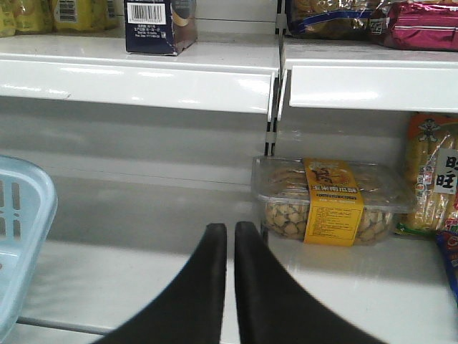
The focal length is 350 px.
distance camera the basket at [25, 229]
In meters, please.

0.378 m

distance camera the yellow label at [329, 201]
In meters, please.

0.496 m

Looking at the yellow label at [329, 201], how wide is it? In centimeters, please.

7.1 cm

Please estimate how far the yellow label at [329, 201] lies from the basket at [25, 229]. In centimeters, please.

37.5 cm

